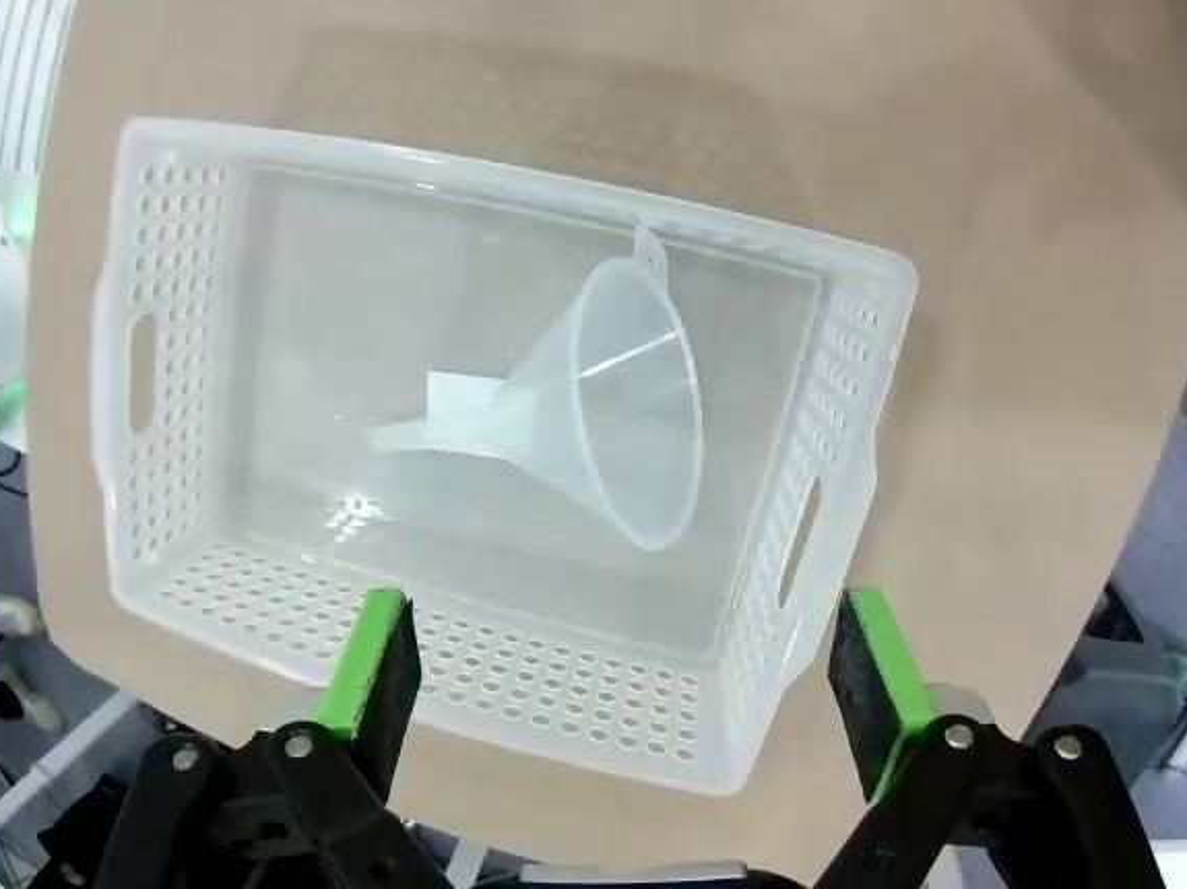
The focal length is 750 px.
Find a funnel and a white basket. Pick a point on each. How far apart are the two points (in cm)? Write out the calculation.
Funnel: at (595, 413), depth ≈ 31.3 cm
White basket: at (306, 271), depth ≈ 31.3 cm
Gap in the image plane ≈ 14.3 cm
Depth gap = 31.3 - 31.3 = 0.0 cm
Distance = √(gap in the image plane² + depth gap²) = √(14.3² + 0.0²) = 14.3 cm
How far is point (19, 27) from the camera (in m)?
0.437
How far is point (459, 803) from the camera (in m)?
0.380
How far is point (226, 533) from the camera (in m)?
0.349
